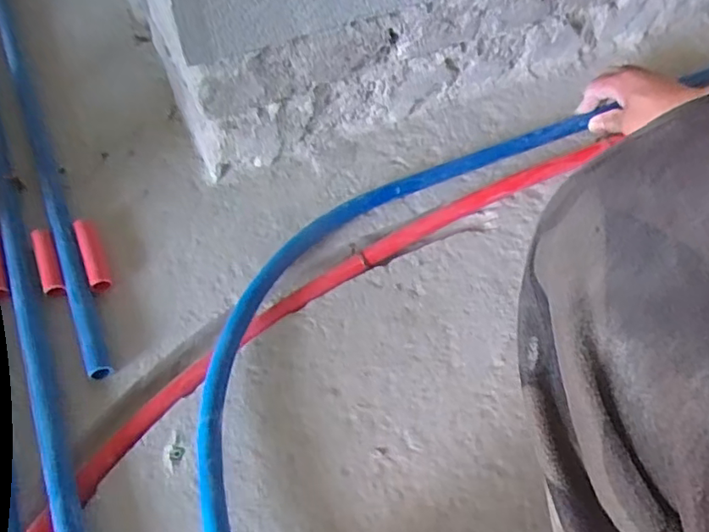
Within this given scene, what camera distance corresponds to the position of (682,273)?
0.516 ft

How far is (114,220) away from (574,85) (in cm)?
59.8

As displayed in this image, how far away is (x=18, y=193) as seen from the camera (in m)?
0.629

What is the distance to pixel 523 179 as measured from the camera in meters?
0.644

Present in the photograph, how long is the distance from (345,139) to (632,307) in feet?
1.815

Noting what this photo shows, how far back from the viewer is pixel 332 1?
0.534 m

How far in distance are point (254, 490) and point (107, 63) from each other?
0.612 meters

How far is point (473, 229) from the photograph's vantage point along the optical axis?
62.0cm

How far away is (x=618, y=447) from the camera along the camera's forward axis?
0.166 meters

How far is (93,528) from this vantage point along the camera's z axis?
43.8cm

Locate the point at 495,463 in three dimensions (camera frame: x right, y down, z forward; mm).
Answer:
(118, 166, 483)

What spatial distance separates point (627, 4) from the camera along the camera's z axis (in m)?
0.739

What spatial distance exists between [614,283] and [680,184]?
34mm

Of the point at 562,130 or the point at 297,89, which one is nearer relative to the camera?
the point at 297,89

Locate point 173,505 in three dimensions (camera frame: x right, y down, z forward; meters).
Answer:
(-0.145, 0.191, 0.459)

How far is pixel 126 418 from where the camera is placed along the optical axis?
50.0 cm

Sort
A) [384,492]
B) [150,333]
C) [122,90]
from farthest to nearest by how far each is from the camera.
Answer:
[122,90]
[150,333]
[384,492]

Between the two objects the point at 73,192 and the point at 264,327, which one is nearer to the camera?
the point at 264,327

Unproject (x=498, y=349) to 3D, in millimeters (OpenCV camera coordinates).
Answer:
(135, 78, 539)

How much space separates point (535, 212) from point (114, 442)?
0.479 meters

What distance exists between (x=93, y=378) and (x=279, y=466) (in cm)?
18.3

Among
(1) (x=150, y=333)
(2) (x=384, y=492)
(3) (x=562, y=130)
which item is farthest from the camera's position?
(3) (x=562, y=130)

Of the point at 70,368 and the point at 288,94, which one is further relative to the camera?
the point at 288,94
